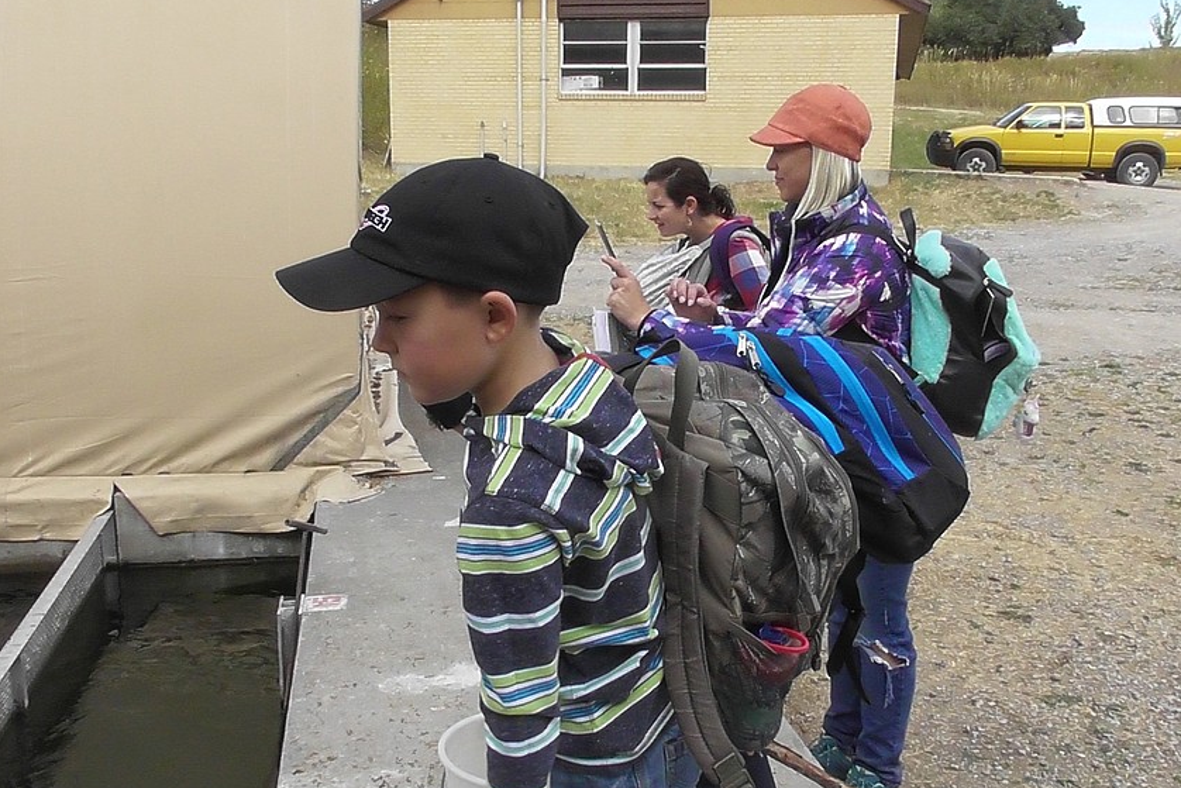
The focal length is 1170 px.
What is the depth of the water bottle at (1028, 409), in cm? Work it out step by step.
Endpoints: (1036, 384), (1019, 436)
Real span: about 15.7 cm
Span in pixels = sqrt((1036 - 1019)^2 + (436 - 384)^2) = 55 px
Depth = focal length * real span / span in pixels = 1170 * 15.7 / 55 = 334.0 cm
